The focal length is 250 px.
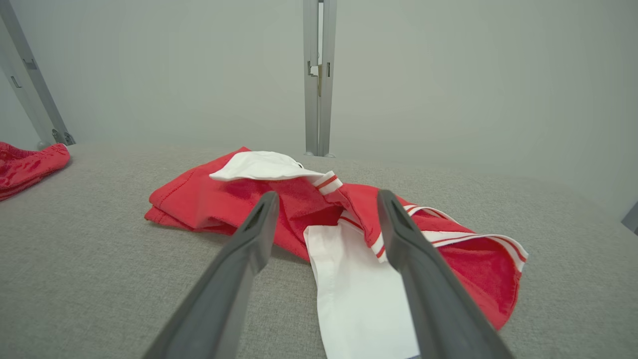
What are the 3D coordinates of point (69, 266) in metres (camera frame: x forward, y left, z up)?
(0.228, 0.243, -0.086)

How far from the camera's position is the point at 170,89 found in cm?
75.0

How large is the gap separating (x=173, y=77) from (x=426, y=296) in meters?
0.880

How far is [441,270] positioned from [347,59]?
0.645 meters

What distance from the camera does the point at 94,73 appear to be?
769 millimetres

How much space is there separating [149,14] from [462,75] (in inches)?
33.13

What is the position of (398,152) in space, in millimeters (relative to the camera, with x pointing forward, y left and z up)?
(719, -232, 75)

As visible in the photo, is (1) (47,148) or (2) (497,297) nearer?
(2) (497,297)

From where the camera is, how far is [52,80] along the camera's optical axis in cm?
81.0

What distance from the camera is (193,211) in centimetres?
25.6

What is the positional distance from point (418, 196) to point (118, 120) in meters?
1.005

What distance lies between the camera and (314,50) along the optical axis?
24.68 inches

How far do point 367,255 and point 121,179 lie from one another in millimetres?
367

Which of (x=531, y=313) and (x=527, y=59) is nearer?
(x=531, y=313)

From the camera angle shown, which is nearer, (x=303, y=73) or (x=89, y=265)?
(x=89, y=265)

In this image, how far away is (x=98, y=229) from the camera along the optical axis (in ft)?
0.882

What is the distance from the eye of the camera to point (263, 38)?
0.634 meters

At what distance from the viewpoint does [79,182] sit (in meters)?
0.352

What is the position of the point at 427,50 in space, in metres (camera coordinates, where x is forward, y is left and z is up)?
(0.580, -0.261, 0.305)

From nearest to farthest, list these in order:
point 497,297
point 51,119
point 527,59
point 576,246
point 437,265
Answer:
point 437,265 < point 497,297 < point 576,246 < point 527,59 < point 51,119

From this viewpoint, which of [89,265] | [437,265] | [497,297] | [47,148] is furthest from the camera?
[47,148]

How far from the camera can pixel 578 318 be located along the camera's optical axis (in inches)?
7.80

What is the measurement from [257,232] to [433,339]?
0.190 ft
